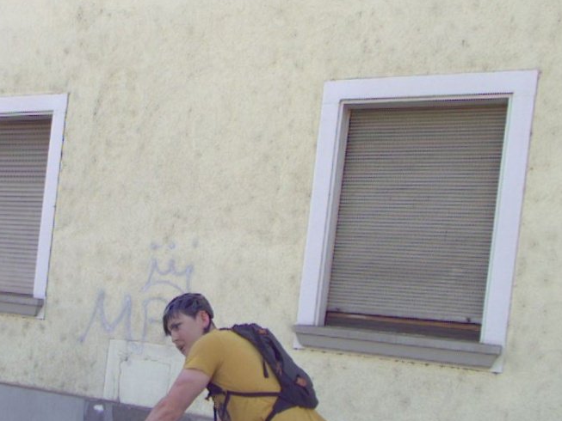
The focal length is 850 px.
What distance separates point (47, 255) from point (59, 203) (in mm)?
492

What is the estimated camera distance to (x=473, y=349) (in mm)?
6412

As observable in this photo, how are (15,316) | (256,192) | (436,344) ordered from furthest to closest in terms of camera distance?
1. (15,316)
2. (256,192)
3. (436,344)

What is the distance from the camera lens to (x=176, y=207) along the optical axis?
24.7 ft

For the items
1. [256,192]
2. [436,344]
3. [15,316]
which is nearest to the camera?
[436,344]

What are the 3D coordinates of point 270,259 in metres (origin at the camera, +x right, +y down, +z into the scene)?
(-0.10, 0.39, 7.19)

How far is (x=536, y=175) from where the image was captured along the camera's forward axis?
667 centimetres

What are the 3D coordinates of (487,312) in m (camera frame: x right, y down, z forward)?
(1.46, 0.73, 6.61)

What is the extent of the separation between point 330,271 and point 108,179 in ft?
7.29

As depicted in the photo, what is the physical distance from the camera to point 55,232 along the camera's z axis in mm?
7906

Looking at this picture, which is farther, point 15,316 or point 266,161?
point 15,316

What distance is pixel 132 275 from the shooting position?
7.56 m

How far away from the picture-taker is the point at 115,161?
7827 mm

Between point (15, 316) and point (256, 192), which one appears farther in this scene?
point (15, 316)

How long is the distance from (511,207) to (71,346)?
12.6ft

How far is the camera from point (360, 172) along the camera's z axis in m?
7.23

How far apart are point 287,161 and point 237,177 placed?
1.41 feet

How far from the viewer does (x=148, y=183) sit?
766cm

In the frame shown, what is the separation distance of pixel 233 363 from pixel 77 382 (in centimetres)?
431

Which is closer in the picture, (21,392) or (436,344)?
(436,344)

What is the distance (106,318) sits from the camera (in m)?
7.58

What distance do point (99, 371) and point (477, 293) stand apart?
10.6ft

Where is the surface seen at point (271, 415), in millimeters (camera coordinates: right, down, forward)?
(-35, 830, 3600)
